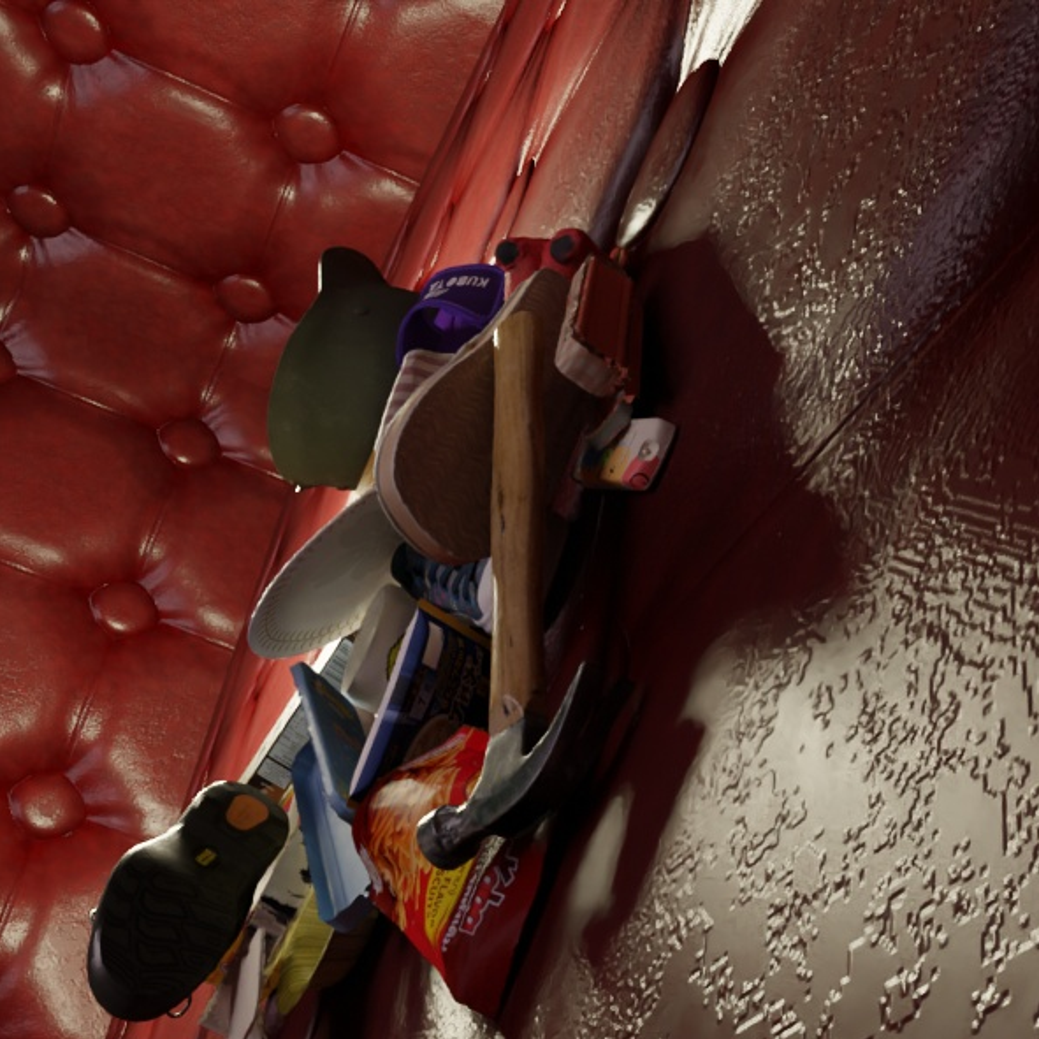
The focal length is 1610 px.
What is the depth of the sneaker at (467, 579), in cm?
104.4
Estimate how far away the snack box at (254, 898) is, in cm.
134.9
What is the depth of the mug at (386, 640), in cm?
117.6
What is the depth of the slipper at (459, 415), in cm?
97.3
